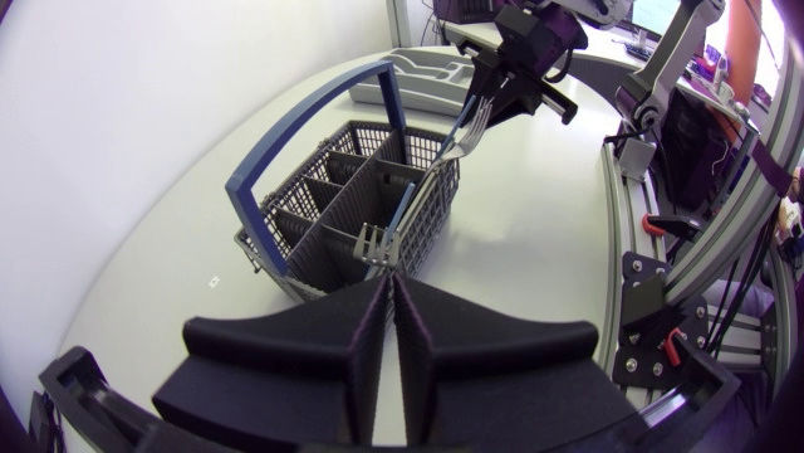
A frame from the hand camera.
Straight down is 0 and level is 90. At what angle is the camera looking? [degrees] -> 39
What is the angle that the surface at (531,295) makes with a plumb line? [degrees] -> 90
